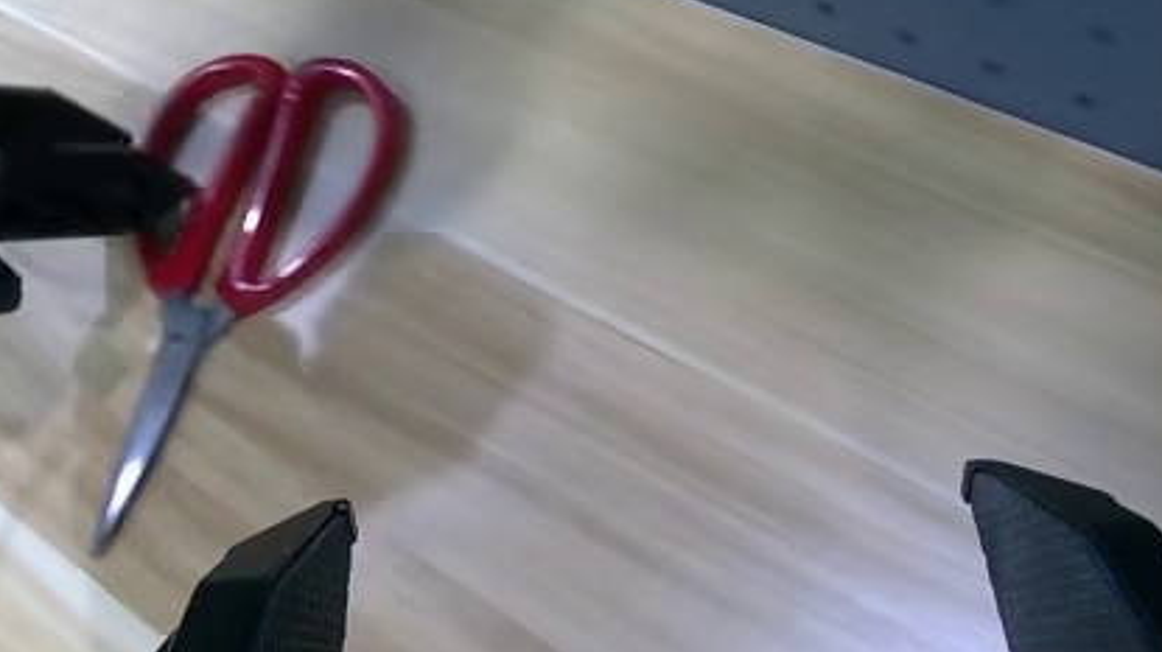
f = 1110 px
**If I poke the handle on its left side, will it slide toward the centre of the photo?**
Yes.

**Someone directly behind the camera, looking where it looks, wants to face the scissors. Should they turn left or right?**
Left.

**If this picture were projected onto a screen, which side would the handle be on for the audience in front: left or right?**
Left.

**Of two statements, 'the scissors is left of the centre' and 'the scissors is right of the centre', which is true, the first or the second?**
The first.

